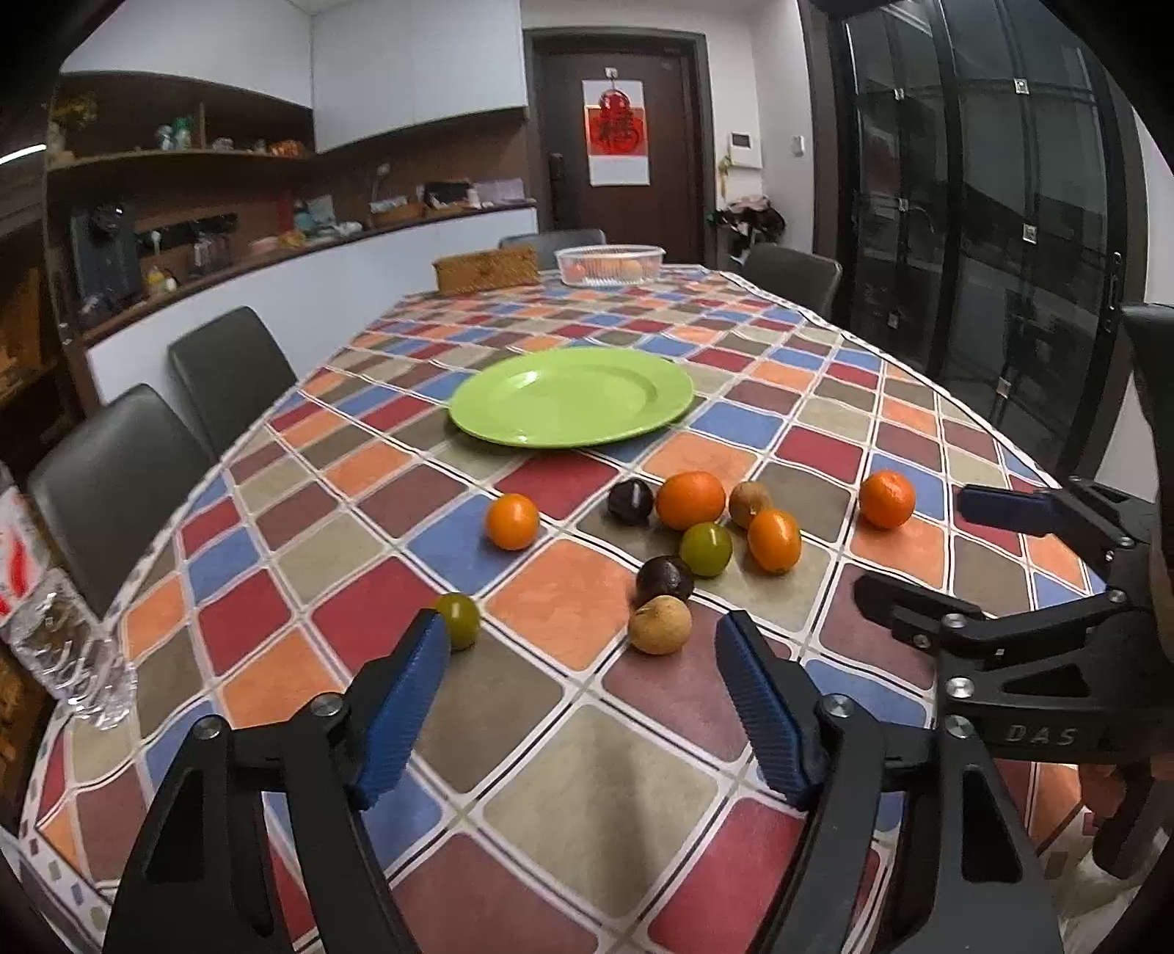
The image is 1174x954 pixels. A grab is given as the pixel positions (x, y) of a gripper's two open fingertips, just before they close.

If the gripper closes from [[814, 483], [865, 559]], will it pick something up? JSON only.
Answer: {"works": false, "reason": "misses"}

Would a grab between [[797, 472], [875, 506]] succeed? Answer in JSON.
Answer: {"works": false, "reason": "finger_hits_object"}

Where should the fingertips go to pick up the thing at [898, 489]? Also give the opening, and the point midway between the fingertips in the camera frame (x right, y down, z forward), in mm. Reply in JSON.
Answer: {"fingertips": [[842, 495], [921, 531]], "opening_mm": 61, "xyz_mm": [192, 9, 244]}

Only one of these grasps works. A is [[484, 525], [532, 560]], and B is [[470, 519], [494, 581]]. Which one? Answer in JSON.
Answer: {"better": "A", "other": "slips"}

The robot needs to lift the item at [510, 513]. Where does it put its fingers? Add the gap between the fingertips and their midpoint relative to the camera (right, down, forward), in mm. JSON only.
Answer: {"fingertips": [[472, 544], [560, 525]], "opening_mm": 52, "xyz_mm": [-37, 20, 256]}

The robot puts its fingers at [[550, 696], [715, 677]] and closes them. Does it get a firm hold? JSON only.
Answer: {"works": false, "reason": "misses"}

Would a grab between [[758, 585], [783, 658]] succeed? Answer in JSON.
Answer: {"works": false, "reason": "misses"}

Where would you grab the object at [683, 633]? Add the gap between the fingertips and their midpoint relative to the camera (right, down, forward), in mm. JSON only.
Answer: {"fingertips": [[589, 614], [734, 654]], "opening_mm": 70, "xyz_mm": [35, 61, 194]}

